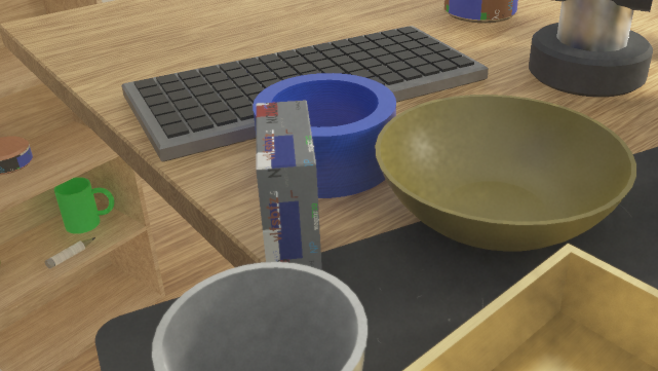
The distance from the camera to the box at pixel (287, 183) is 31.8 centimetres.
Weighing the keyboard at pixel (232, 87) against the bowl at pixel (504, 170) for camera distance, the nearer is the bowl.
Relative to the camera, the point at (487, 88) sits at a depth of 59.4 centimetres.
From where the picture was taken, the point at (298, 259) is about 34.3 centimetres away.
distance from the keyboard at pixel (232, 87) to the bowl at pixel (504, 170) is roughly 24.4 centimetres
